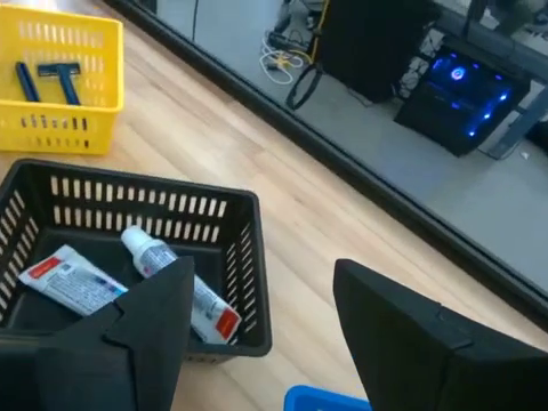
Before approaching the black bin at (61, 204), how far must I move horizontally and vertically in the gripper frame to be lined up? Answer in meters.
To line the gripper up with the black bin at (61, 204) in its own frame, it should move 0.13 meters left and 0.03 meters down.
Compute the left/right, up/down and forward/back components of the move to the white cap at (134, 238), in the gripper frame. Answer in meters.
The TCP reaches the white cap at (134, 238) after a tool-frame translation of 0.08 meters left, 0.05 meters down and 0.13 meters forward.
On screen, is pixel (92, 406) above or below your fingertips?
Pixel (92, 406) appears below the fingertips in the shot.
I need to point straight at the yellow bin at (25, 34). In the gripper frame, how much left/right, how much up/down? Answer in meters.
The alignment correction needed for the yellow bin at (25, 34) in the gripper's own frame is 0.21 meters left and 0.09 meters up.
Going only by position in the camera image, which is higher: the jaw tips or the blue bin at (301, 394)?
The jaw tips are higher in the camera image.
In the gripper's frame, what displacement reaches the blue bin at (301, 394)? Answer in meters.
In the end effector's frame, the offset from the fingertips to the blue bin at (301, 394) is 0.02 meters right, 0.09 meters down and 0.03 meters forward.
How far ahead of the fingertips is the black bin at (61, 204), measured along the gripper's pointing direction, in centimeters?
I'd say 13 centimeters.
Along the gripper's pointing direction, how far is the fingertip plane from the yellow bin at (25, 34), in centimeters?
Something like 29 centimeters.
